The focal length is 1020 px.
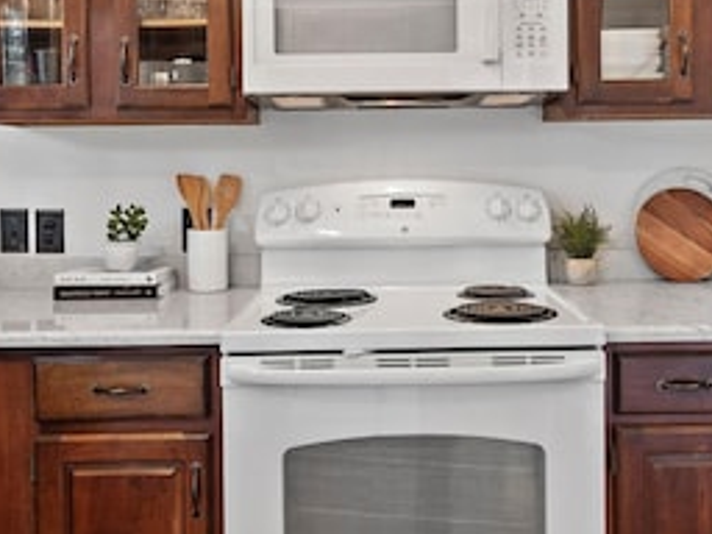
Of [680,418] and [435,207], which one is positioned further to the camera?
[435,207]

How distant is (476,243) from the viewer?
267 centimetres

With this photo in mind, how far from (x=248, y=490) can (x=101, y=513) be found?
33cm

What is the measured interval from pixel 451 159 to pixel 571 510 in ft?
3.50

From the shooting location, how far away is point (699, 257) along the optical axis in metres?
2.71

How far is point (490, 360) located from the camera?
2044mm

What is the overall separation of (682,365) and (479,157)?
90 centimetres

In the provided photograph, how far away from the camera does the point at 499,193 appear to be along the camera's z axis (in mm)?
2682

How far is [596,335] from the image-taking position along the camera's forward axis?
2054 mm

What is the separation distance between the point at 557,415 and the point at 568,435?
45mm

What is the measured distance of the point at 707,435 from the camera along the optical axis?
6.98 ft

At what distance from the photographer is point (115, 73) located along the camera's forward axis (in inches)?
97.3

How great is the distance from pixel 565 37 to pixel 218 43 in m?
0.83

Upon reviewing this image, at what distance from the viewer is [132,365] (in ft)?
7.03

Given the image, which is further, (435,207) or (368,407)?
(435,207)

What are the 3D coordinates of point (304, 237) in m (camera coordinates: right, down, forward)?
(-0.13, -0.08, 2.67)

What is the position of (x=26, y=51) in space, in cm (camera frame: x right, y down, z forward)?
(-80, -52, 248)

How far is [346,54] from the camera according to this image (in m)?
2.37

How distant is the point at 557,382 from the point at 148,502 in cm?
87

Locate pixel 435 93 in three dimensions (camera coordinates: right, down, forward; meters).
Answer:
(0.19, -0.42, 2.41)
